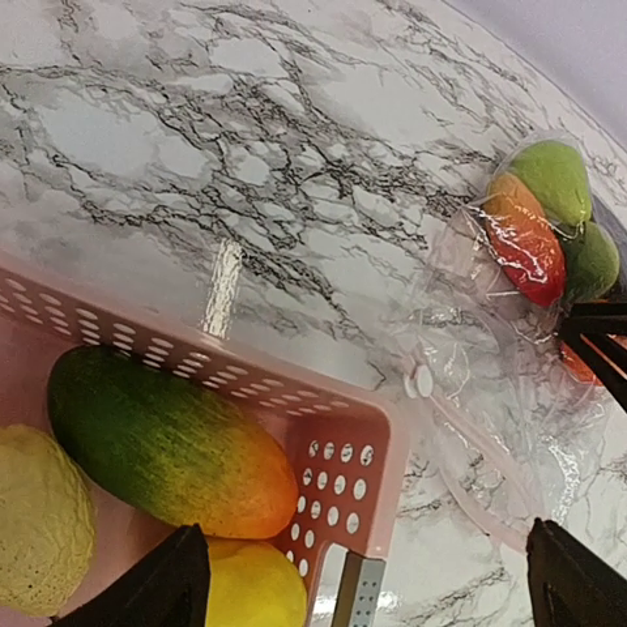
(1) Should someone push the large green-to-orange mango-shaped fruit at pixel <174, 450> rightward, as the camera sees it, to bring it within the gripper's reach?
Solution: yes
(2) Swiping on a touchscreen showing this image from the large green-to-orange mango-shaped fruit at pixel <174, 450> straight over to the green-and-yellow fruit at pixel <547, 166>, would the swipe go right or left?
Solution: right
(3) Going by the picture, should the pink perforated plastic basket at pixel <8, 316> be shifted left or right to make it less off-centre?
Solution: right
